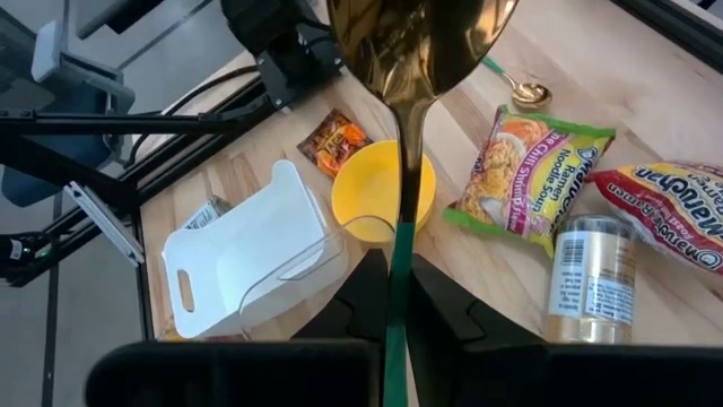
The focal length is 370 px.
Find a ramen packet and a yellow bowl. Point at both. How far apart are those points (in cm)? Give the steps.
Ramen packet: pixel (540, 152), depth ≈ 35.4 cm
Yellow bowl: pixel (365, 191), depth ≈ 43.9 cm
Offset in the image plane ≈ 17.3 cm
Depth offset = 43.9 - 35.4 = 8.5 cm
Straight-line distance = √(offset in the image plane² + depth offset²) = √(17.3² + 8.5²) = 19.3 cm
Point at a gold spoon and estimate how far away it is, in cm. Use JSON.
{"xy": [531, 94], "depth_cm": 41.4}
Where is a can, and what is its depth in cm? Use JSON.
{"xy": [591, 306], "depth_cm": 27.9}
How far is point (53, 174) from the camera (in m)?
0.510
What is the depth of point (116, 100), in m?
1.451
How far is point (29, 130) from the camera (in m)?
0.451
